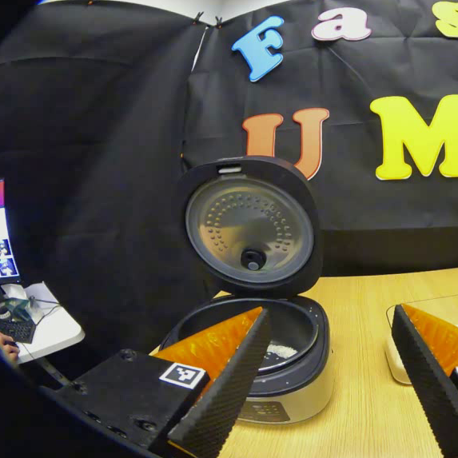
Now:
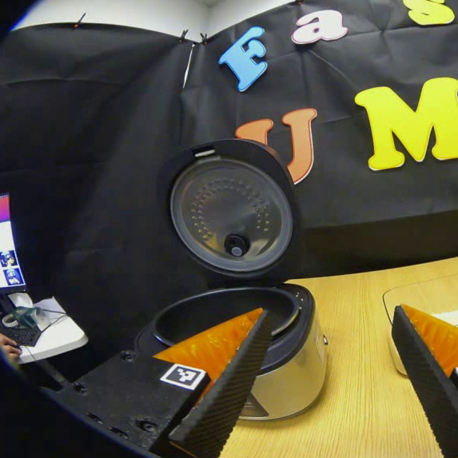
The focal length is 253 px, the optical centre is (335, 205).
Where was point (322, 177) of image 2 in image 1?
[329, 179]
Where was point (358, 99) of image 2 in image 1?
[373, 106]
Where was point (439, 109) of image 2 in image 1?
[452, 127]
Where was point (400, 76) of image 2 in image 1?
[418, 87]
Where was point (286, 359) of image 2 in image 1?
[313, 377]
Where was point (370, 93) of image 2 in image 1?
[386, 102]
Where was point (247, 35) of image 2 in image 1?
[265, 24]
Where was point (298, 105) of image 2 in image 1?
[311, 103]
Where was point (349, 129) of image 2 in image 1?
[360, 135]
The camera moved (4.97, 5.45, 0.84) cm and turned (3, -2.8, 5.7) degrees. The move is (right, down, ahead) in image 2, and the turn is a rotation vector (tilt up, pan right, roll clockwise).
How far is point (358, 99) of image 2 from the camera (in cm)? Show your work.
Match in image 1: (373, 106)
Lens distortion: too large to triangulate
Depth ≈ 74.1 cm
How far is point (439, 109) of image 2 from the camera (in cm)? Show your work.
Match in image 1: (452, 127)
Lens distortion: too large to triangulate
Depth ≈ 66.8 cm
